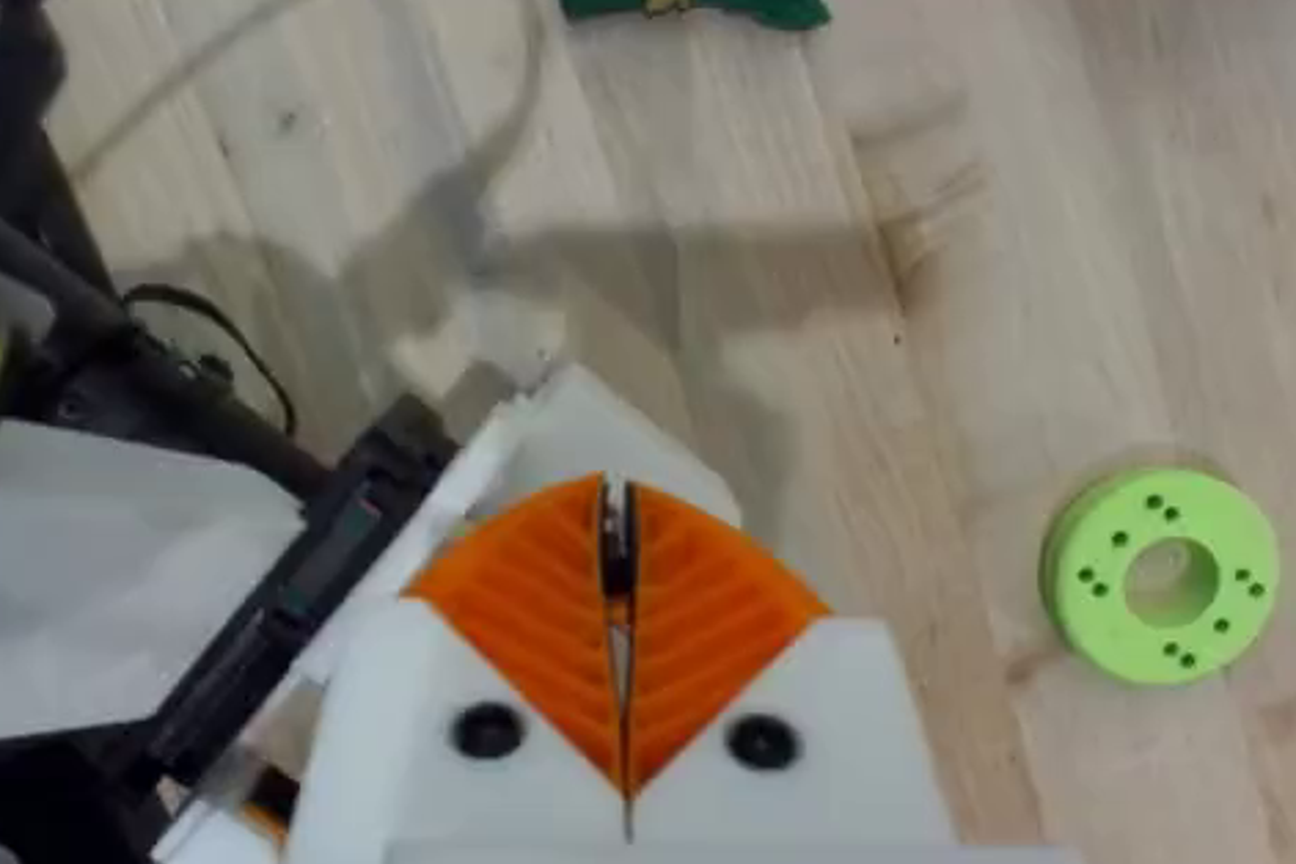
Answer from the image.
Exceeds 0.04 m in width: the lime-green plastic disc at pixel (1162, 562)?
Yes
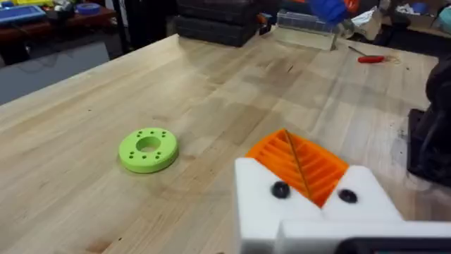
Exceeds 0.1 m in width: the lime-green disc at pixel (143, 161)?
No
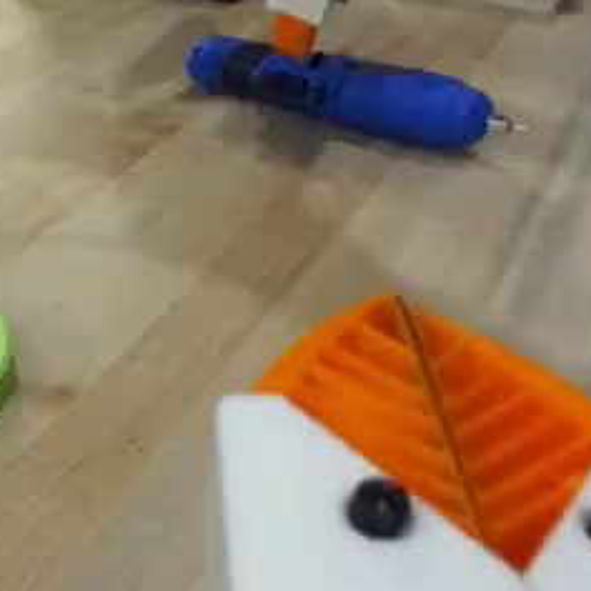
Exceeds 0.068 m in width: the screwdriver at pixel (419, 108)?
No
